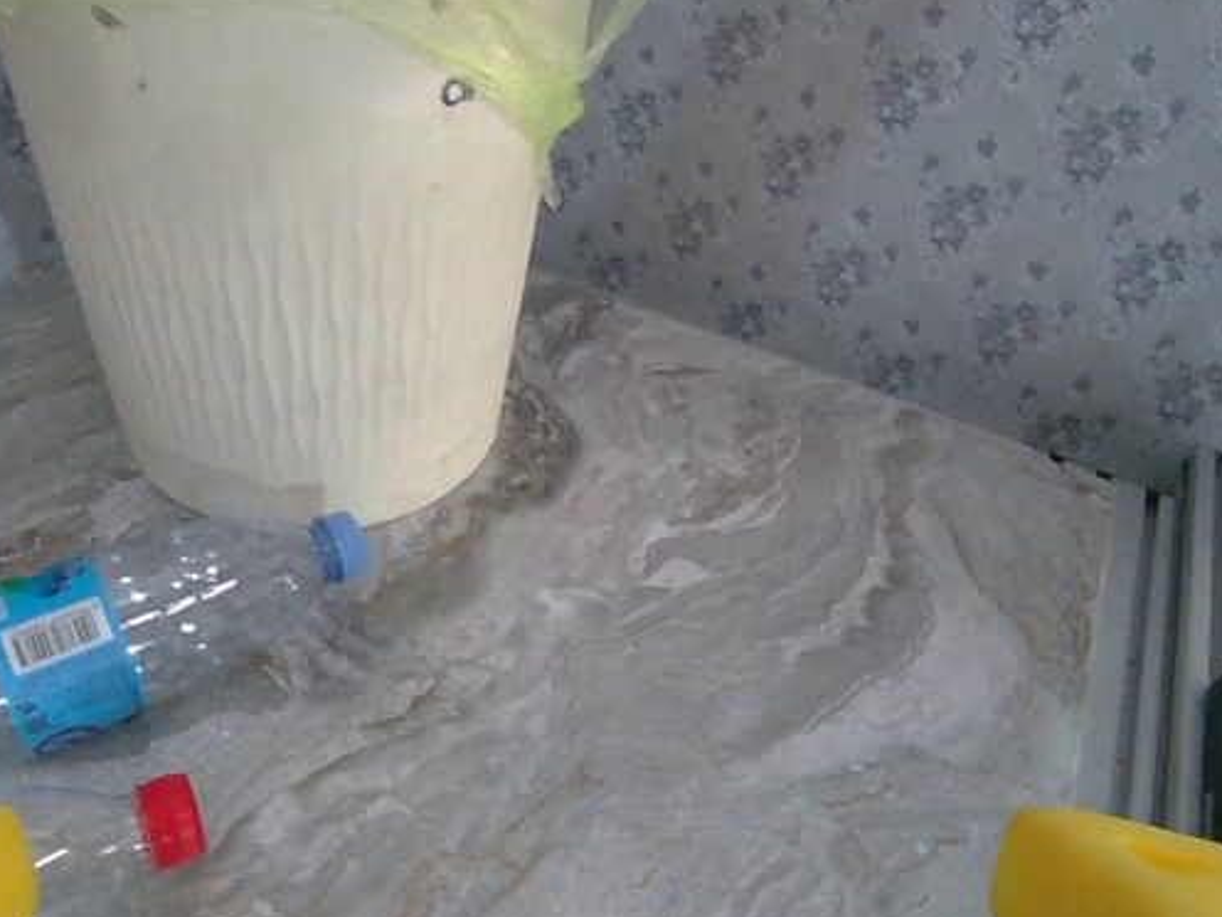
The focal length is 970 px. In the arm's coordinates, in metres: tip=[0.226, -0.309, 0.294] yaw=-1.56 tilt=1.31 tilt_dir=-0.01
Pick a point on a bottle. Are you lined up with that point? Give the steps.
Bottle: pixel (23, 669)
Going straight down, the gripper lands: below the image
Gap right in the image ≈ -0.168 m
Gap up in the image ≈ 0.183 m
Image right, in the arm's axes = (cos(yaw), sin(yaw)) = (cos(-1.56), sin(-1.56)) = (0.011, -1.000)
Image up, in the arm's axes = (-sin(yaw), cos(yaw)) = (1.000, 0.011)
Move = gap right × image right + gap up × image up = -0.168 × (0.011, -1.000) + 0.183 × (1.000, 0.011) = (0.181, 0.170) m
Target = tip + move = (0.226, -0.309) + (0.181, 0.170) = (0.407, -0.139) m
Length of the move = √(0.181² + 0.170²) = 0.248 m
Lined up (within 0.02 m)? 0.248 ≥ 0.02, so no
